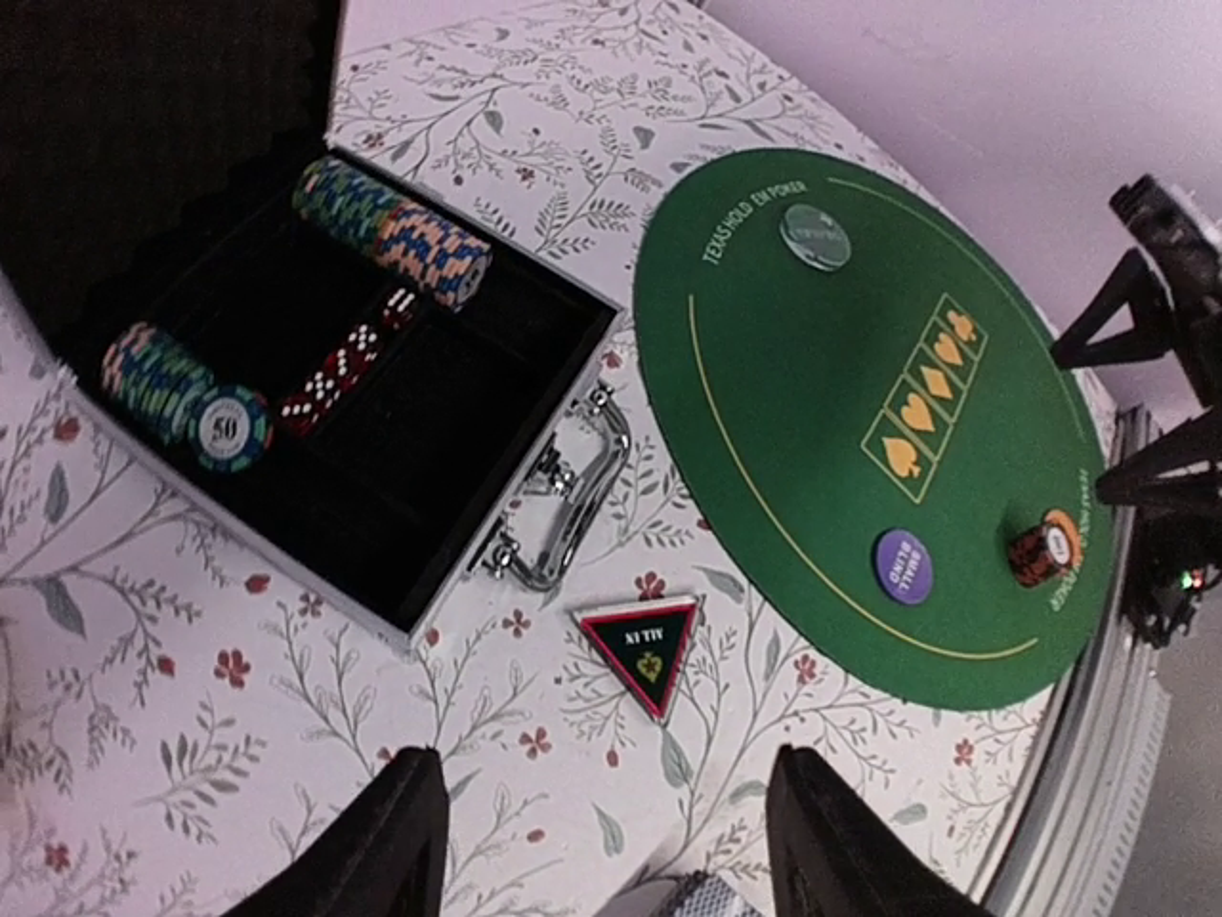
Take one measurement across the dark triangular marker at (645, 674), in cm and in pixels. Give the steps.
Physical size ≈ 5.4 cm
Opposite edges: (636, 602), (651, 716)
Apparent size = √((651 − 636)² + (716 − 602)²) = 115 px
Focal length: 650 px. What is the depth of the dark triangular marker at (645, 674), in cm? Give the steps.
Distance from the camera = focal length × physical size / apparent size = 650 × 5.4 / 115 = 30.5 cm
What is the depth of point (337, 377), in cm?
28.4
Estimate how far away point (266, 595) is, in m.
0.253
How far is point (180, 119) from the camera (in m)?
0.215
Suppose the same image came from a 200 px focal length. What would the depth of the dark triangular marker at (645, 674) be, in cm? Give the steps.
Distance from the camera = focal length × physical size / apparent size = 200 × 5.4 / 115 = 9.4 cm
